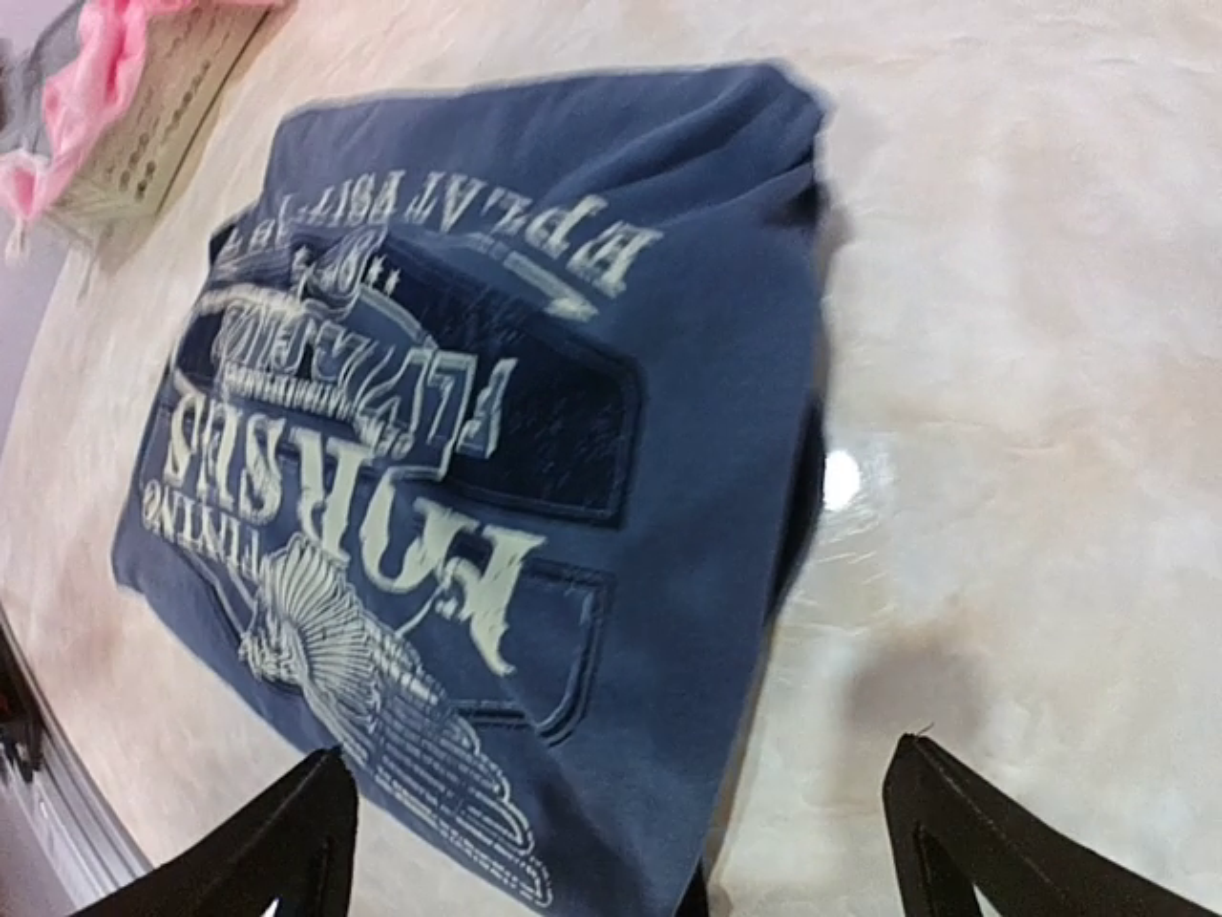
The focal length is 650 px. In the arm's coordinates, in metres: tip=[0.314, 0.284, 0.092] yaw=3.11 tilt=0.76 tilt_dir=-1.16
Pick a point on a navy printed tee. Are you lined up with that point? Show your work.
Navy printed tee: at (472, 497)
Going straight down, the gripper lands at: (716, 726)
Offset right in the picture ≈ -0.059 m
Offset up in the picture ≈ 0.060 m
Picture right, in the arm's axes = (cos(yaw), sin(yaw)) = (cos(3.11), sin(3.11)) = (-1.000, 0.032)
Picture up, in the arm's axes = (-sin(yaw), cos(yaw)) = (-0.032, -1.000)
Move = offset right × picture right + offset up × picture up = -0.059 × (-1.000, 0.032) + 0.060 × (-0.032, -1.000) = (0.057, -0.062) m
New position = tip + move = (0.314, 0.284) + (0.057, -0.062) = (0.371, 0.222) m
Length of the move = √(0.057² + (-0.062)²) = 0.084 m
Lined up (within 0.02 m)? 0.084 ≥ 0.02, so no
